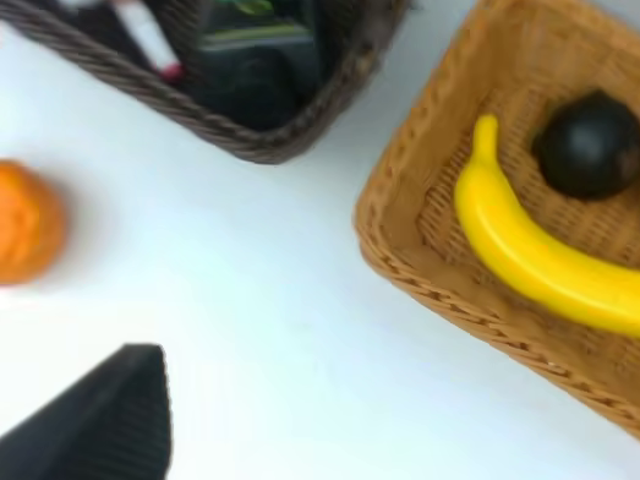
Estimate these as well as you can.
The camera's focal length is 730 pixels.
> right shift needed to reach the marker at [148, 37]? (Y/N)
N
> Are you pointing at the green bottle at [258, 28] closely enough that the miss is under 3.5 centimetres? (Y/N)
N
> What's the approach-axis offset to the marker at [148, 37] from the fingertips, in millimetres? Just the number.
346
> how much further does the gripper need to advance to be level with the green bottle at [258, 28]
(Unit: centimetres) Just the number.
32
